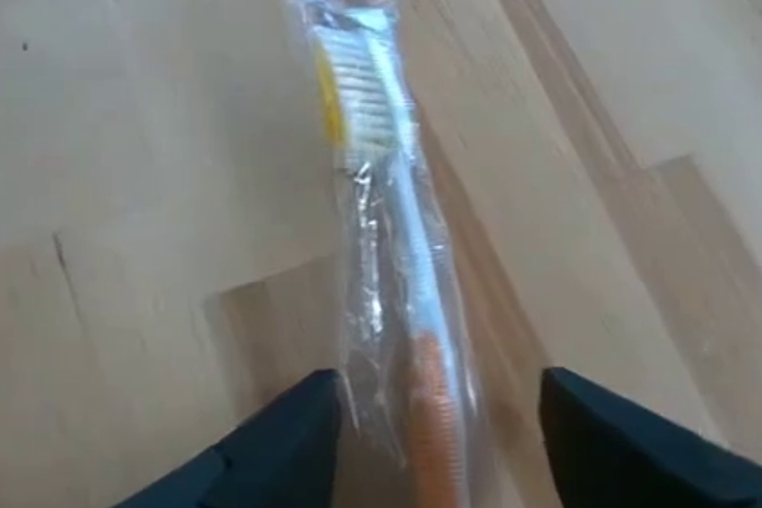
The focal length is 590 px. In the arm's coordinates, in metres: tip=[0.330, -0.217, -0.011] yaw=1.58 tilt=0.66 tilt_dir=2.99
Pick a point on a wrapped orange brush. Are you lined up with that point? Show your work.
Wrapped orange brush: pixel (408, 362)
Where the gripper would land, going straight down: (449, 386)
Gap right in the image ~ -0.009 m
Gap up in the image ~ 0.003 m
Image right, in the arm's axes = (cos(yaw), sin(yaw)) = (cos(1.58), sin(1.58)) = (-0.009, 1.000)
Image up, in the arm's axes = (-sin(yaw), cos(yaw)) = (-1.000, -0.009)
Move = gap right * image right + gap up * image up = -0.009 * (-0.009, 1.000) + 0.003 * (-1.000, -0.009) = (-0.003, -0.009) m
Goal = tip + move = (0.330, -0.217) + (-0.003, -0.009) = (0.327, -0.226) m
Distance to move = sqrt((-0.003)**2 + (-0.009)**2) = 0.009 m
Lined up (within 0.02 m)? 0.009 < 0.02, so yes
